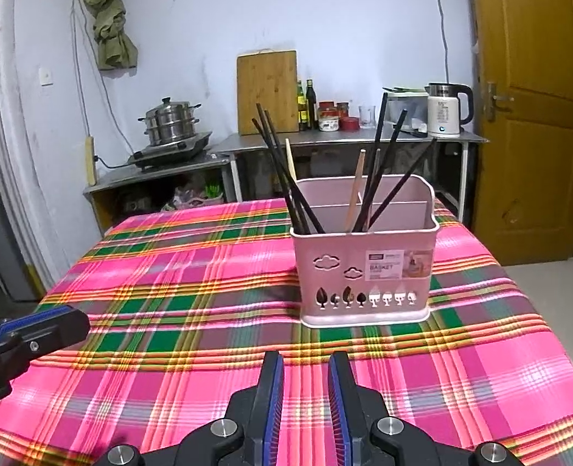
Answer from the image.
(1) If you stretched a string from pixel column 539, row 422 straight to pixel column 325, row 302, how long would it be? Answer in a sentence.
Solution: The 3D distance between pixel column 539, row 422 and pixel column 325, row 302 comes to 25 centimeters.
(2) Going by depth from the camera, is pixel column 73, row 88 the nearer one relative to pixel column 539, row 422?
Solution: No
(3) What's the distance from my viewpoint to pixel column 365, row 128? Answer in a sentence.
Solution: The distance between the camera and pixel column 365, row 128 comes out to 161 centimeters.
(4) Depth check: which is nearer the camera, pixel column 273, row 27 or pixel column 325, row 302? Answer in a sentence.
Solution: Between pixel column 273, row 27 and pixel column 325, row 302, the lens is nearest to pixel column 325, row 302.
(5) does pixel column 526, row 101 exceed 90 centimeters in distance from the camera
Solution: Yes
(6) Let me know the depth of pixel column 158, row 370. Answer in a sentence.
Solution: Looking through the camera, pixel column 158, row 370 is about 32 centimeters away.
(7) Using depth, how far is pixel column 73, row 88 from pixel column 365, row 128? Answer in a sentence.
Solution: The actual distance between pixel column 73, row 88 and pixel column 365, row 128 is close to 145 centimeters.
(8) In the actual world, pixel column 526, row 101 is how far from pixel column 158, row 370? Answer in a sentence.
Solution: A string stretched from pixel column 526, row 101 to pixel column 158, row 370 would measure 178 centimeters.
